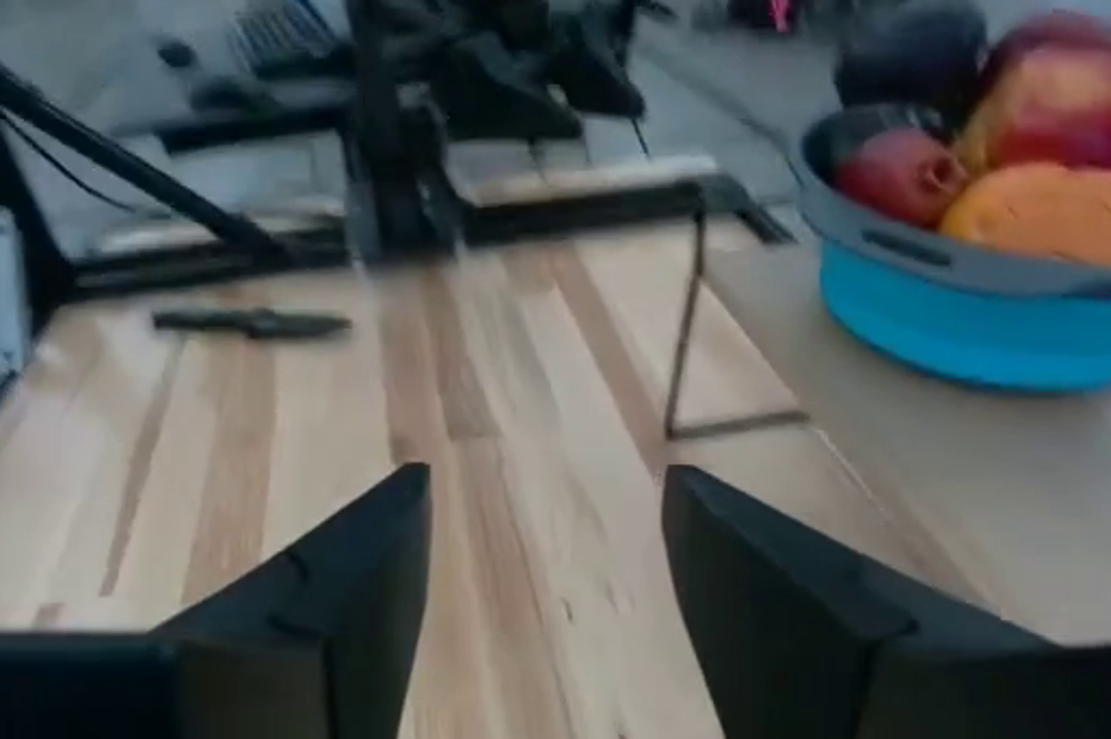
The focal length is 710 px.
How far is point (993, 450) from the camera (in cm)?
28.8
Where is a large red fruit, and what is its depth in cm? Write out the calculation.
Pixel: (902, 176)
Opposite edges: (863, 147), (946, 206)
Size in pixels = √((946 − 863)² + (206 − 147)²) = 102 px
True size ≈ 4.1 cm
Distance from the camera = focal length × true size ÷ size in pixels = 710 × 4.1 ÷ 102 = 28.5 cm
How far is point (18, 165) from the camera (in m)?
0.617
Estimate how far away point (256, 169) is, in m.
0.963
